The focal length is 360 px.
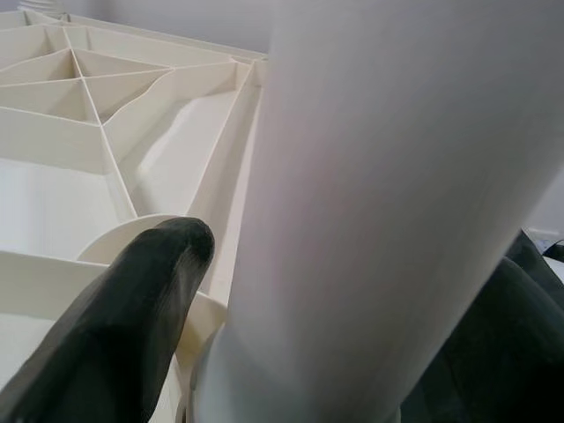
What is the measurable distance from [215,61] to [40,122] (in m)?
0.26

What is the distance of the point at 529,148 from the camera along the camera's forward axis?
44 millimetres

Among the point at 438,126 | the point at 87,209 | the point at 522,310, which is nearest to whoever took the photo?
the point at 438,126

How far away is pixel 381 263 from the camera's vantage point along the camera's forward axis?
51mm

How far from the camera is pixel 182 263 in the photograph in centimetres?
7.3

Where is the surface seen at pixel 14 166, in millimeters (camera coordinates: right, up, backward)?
(-166, 26, -219)

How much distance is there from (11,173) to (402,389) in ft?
0.80

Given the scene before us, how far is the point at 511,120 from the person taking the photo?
0.137ft

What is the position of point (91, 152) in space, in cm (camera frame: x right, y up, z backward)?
(-11.9, 3.4, -22.0)

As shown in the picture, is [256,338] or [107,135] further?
[107,135]

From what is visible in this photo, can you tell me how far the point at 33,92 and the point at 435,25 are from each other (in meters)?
0.28

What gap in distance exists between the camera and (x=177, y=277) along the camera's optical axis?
70mm

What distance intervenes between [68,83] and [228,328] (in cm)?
26.4

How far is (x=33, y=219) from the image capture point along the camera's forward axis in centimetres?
19.4

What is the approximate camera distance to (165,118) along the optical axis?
0.32 metres

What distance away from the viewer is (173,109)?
33.7cm

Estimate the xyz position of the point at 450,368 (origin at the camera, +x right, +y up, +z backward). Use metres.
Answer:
(0.034, -0.033, -0.074)

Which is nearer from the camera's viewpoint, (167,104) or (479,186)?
(479,186)

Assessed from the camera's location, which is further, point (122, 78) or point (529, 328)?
point (122, 78)

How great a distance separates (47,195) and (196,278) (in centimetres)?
17.2

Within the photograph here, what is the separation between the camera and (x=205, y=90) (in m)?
0.38

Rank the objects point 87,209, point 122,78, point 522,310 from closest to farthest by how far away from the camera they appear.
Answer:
point 522,310
point 87,209
point 122,78

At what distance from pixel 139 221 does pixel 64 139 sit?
0.11 m
